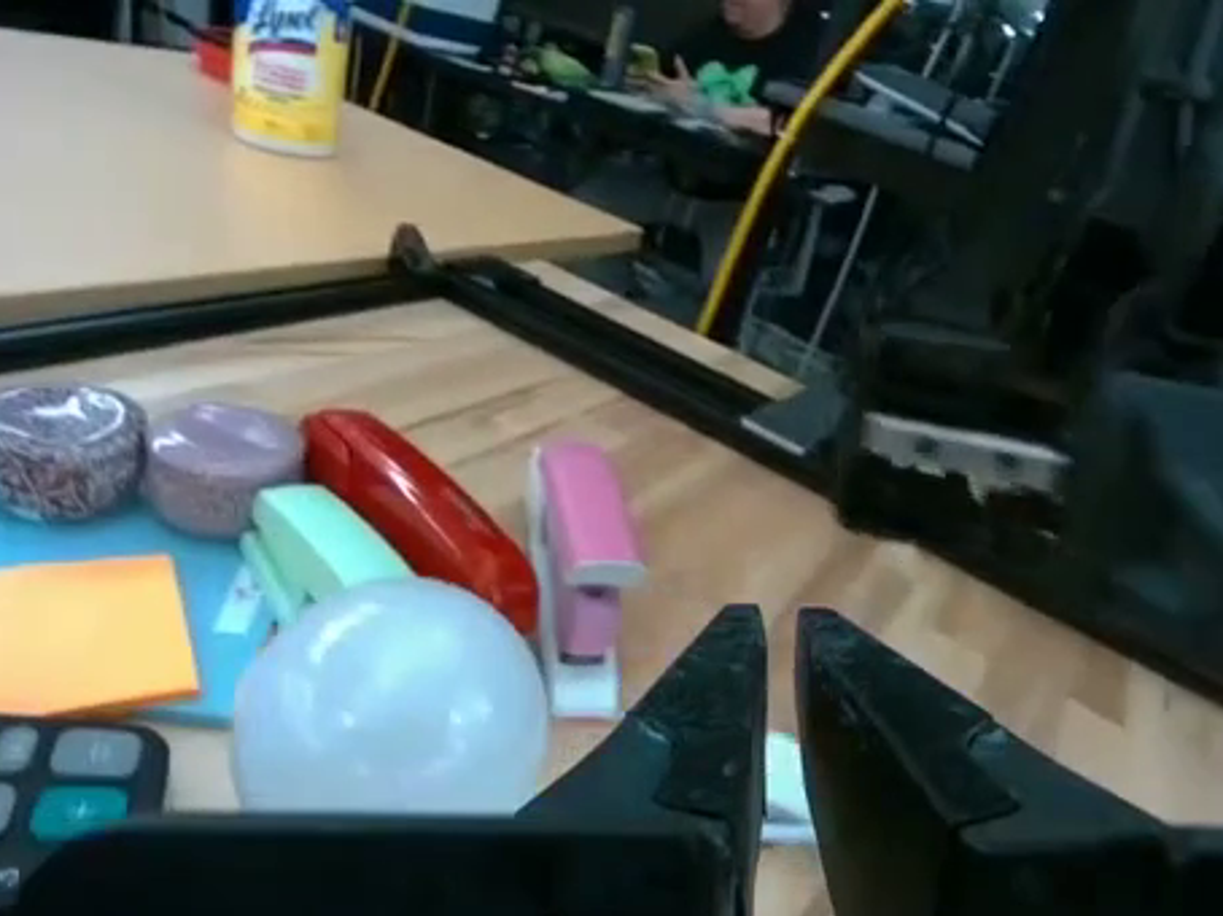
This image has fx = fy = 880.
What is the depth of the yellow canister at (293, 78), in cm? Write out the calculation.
Real size ≈ 10.7 cm
Edges: (233, 78), (343, 78)
Size in pixels = 343 − 233 = 110 px
Depth = focal length × real size ÷ size in pixels = 880 × 10.7 ÷ 110 = 85.6 cm
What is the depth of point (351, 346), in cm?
58.0
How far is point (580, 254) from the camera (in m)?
0.970
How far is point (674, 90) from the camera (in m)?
2.265
